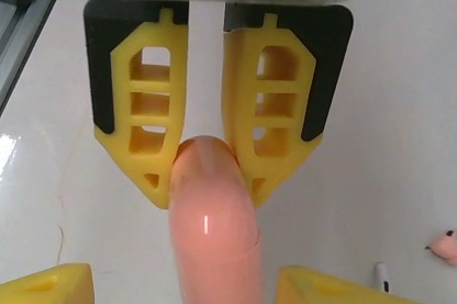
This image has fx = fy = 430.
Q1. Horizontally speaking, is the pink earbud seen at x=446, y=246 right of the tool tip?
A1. Yes

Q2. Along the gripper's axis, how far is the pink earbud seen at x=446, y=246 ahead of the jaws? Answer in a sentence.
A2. Moving straight along its axis, the tool tip reaches the level of the pink earbud seen at x=446, y=246 after 16.0 centimeters.

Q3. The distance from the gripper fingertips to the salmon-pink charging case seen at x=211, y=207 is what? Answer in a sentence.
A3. The straight-line distance between the gripper tips and the salmon-pink charging case seen at x=211, y=207 is 1.8 centimeters.

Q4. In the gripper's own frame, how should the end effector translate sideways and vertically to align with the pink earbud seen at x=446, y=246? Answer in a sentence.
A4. To line the gripper up with the pink earbud seen at x=446, y=246 in its own frame, it should move 18.1 centimeters to the right and 13.1 centimeters down.

